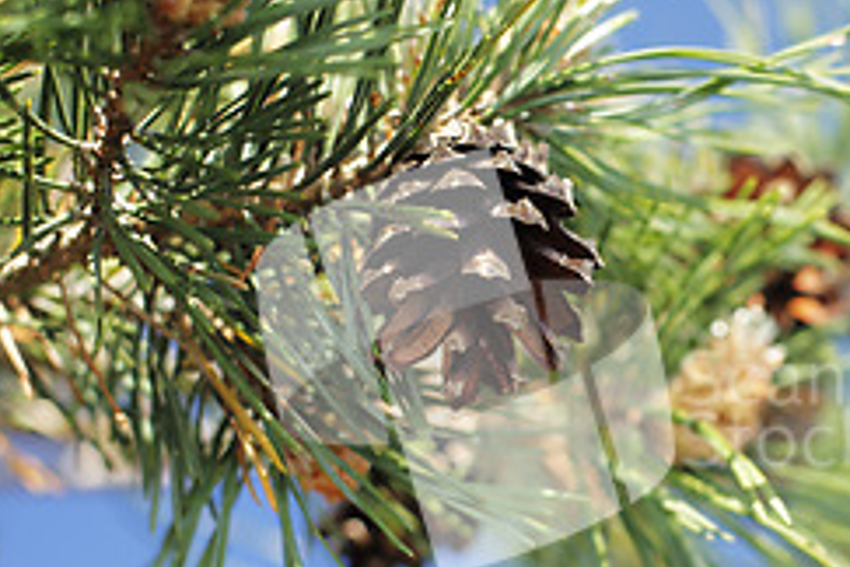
Prompt: At what distance from the camera does the pine cone at (477, 264) appear?
Response: 0.319 metres

Prompt: Length of the straight line joining the pine cone at (477, 264) and the pine bud at (729, 383)?
Response: 0.097 metres

Prompt: camera to the pine bud at (729, 383) distance pls
Response: 0.405 metres

Prompt: Please tell me the depth of the spot at pixel (736, 292) as seen from the camera.
Response: 0.406 metres

